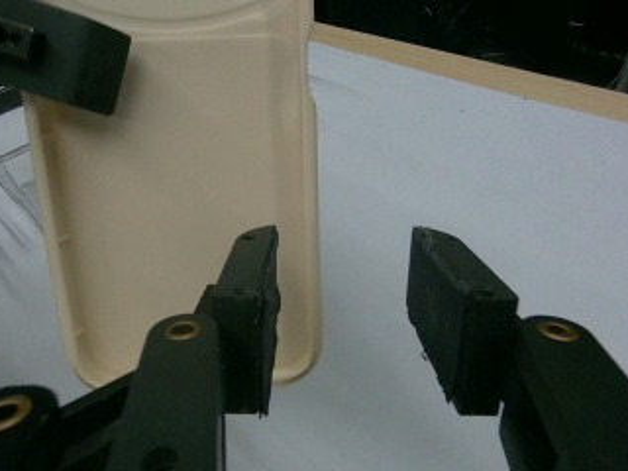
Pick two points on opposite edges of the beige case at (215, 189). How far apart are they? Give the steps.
True span ≈ 8.2 cm
Edges: (40, 194), (317, 187)
Apparent span = √((317 - 40)² + (194 - 187)²) = 277 px
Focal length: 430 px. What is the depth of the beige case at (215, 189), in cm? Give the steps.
Distance = focal length · true span / apparent span = 430 · 8.2 / 277 = 12.7 cm
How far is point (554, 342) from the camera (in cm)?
6.4
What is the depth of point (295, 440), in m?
0.184
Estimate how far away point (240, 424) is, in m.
0.191
